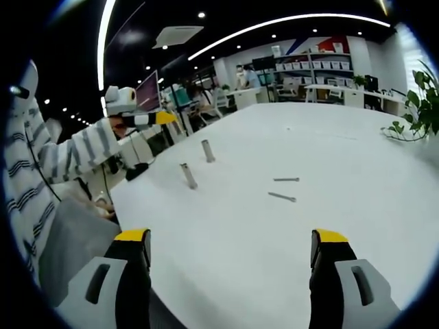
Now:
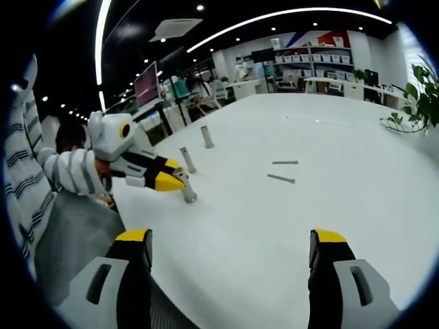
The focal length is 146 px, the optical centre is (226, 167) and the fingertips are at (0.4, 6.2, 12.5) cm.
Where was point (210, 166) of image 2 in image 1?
[212, 181]
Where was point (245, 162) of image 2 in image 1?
[247, 178]
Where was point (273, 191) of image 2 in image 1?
[274, 208]
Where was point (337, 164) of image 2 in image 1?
[338, 179]
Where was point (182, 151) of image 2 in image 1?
[182, 167]
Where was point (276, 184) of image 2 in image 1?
[278, 201]
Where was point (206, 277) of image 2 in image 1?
[206, 282]
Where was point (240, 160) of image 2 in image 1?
[241, 175]
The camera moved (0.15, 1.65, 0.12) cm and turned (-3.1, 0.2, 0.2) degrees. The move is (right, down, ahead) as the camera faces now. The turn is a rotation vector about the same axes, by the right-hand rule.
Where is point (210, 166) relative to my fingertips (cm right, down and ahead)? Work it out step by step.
Same point in image 1: (212, 181)
Lens distortion: small
With the camera's turn undone = (212, 181) rotated by (3.1, -0.2, -0.2) degrees = (212, 173)
Parallax in y = 173 - 166 = 7 px, too small to triangulate
Depth ≈ 33.7 cm
Right of the camera = (x - centre x) * depth / focal length = (210 - 226) * 33.7 / 146 = -3.7 cm
Down from the camera = (y - centre y) * depth / focal length = (166 - 167) * 33.7 / 146 = -0.2 cm
From the fingertips = (right, down, depth) - fingertips = (-3.7, -0.2, 33.7) - (0.4, 6.2, 12.5) = (-4.1, -6.4, 21.2) cm
Is that point where the fingertips would close? no
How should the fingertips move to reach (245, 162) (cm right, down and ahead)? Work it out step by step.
Same point in image 1: (247, 178)
Lens distortion: small
With the camera's turn undone = (247, 178) rotated by (3.1, -0.2, -0.2) degrees = (246, 170)
Parallax in y = 170 - 162 = 8 px, too small to triangulate
Depth ≈ 31.3 cm
Right of the camera = (x - centre x) * depth / focal length = (245 - 226) * 31.3 / 146 = 4.1 cm
Down from the camera = (y - centre y) * depth / focal length = (162 - 167) * 31.3 / 146 = -1.1 cm
From the fingertips = (right, down, depth) - fingertips = (4.1, -1.1, 31.3) - (0.4, 6.2, 12.5) = (3.7, -7.3, 18.8) cm
Is that point where the fingertips would close? no
